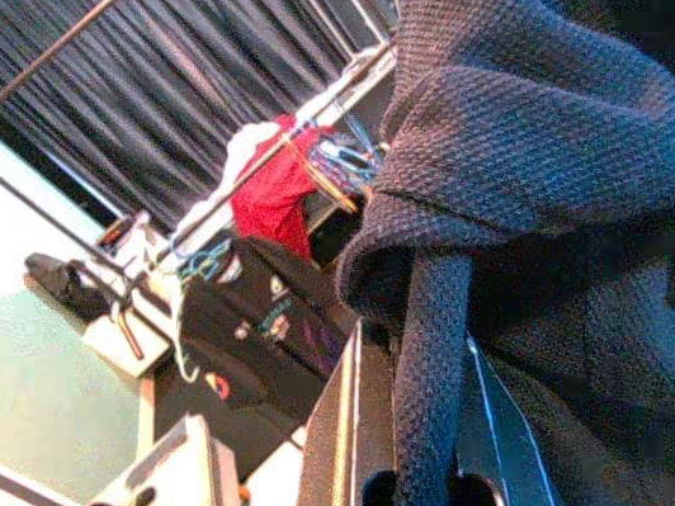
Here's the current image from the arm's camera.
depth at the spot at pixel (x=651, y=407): 3.3 in
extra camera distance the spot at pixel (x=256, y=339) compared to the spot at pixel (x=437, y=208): 42.8 in
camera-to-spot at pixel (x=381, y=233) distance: 2.7 in
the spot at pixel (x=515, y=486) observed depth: 2.3 in
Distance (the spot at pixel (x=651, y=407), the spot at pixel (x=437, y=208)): 2.2 in
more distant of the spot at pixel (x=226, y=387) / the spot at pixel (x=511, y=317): the spot at pixel (x=226, y=387)
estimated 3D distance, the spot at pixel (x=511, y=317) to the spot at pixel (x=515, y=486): 1.7 in
